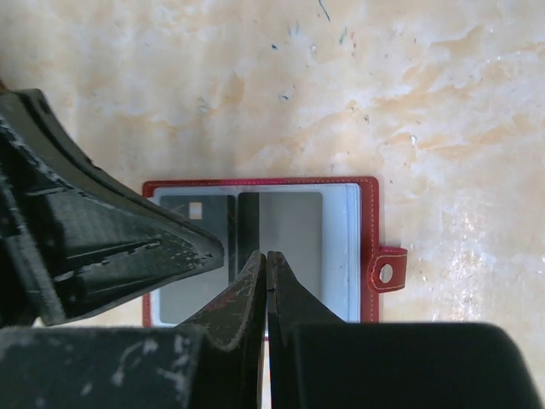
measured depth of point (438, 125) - 211 mm
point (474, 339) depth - 33 mm
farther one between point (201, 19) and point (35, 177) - point (201, 19)
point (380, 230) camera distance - 219 mm
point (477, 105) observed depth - 206 mm
